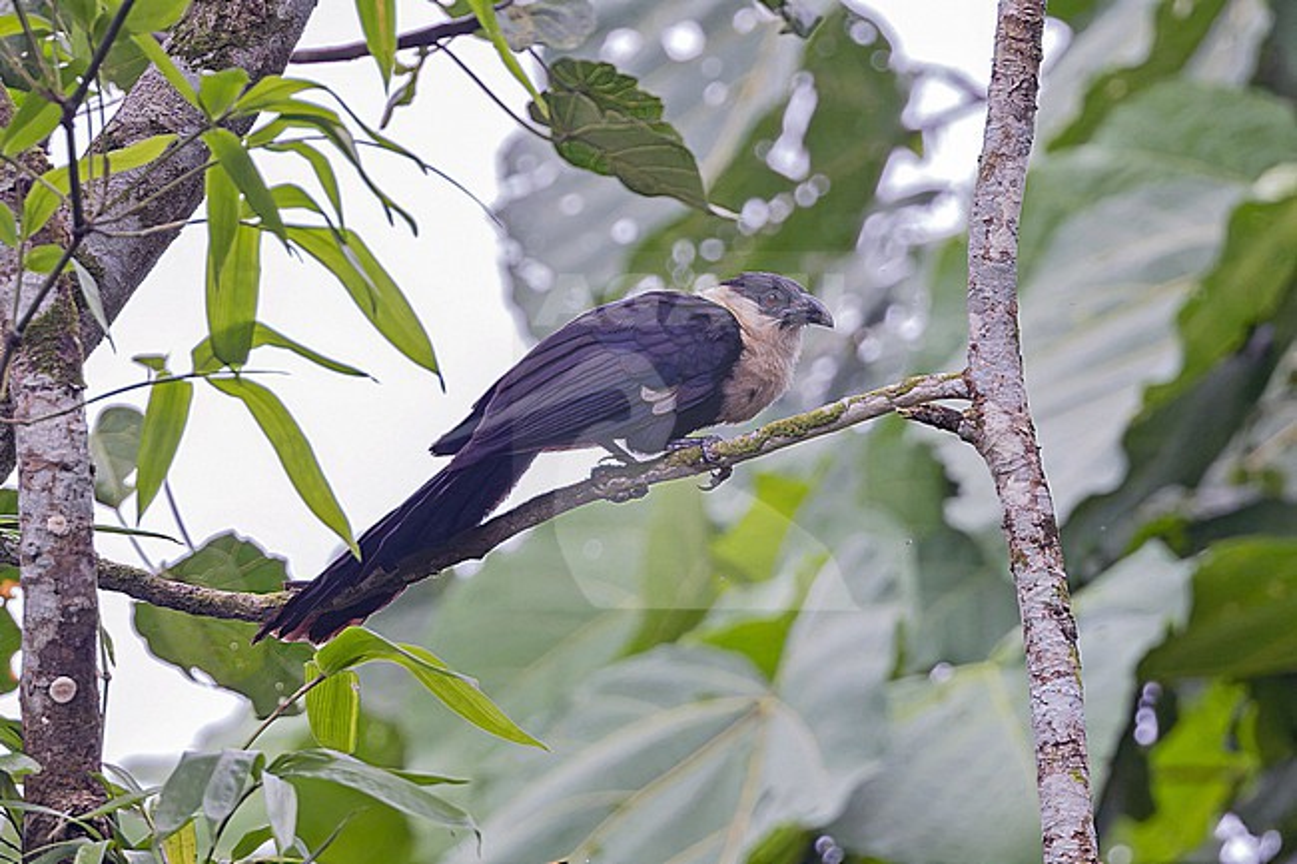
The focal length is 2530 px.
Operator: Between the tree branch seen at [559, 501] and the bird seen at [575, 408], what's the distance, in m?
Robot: Around 0.08 m
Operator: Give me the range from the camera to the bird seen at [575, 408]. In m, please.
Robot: Around 1.62 m
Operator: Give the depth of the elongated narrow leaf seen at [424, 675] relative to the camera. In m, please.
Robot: Around 1.52 m
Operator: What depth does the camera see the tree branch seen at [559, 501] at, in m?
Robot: Around 1.56 m
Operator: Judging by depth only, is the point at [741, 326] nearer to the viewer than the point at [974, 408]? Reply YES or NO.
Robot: NO
